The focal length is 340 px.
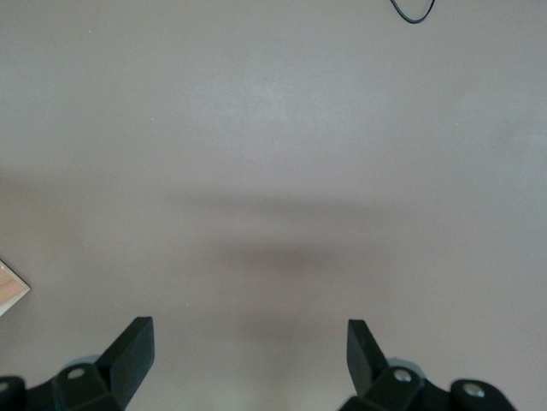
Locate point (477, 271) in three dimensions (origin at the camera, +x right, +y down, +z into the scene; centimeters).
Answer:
(35.2, 12.2, 60.6)

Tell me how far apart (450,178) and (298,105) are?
11.14 inches

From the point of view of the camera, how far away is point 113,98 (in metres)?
0.546

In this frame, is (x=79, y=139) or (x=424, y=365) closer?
(x=79, y=139)

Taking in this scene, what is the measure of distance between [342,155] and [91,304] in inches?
20.31

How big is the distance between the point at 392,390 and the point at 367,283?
0.540 m

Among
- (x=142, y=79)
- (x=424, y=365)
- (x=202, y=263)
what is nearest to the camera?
(x=142, y=79)

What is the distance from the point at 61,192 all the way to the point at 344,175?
477 millimetres

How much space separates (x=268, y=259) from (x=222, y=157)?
0.196m

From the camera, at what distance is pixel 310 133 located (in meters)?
0.556

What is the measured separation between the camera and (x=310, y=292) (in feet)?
2.014

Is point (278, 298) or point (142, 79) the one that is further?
point (278, 298)

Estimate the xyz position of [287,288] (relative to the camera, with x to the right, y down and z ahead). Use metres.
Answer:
(0.016, 0.155, 0.611)

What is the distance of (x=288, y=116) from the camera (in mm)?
550

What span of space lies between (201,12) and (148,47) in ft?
0.323

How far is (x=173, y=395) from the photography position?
2.114 ft

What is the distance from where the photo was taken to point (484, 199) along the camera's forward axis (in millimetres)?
581

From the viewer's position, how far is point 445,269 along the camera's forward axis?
60.4cm

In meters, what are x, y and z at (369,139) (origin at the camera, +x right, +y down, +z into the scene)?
(0.150, -0.105, 0.559)

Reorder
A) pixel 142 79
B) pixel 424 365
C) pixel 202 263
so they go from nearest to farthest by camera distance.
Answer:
pixel 142 79 → pixel 202 263 → pixel 424 365

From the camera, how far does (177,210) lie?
581mm

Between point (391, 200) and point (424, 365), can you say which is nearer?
point (391, 200)

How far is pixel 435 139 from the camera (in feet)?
1.839
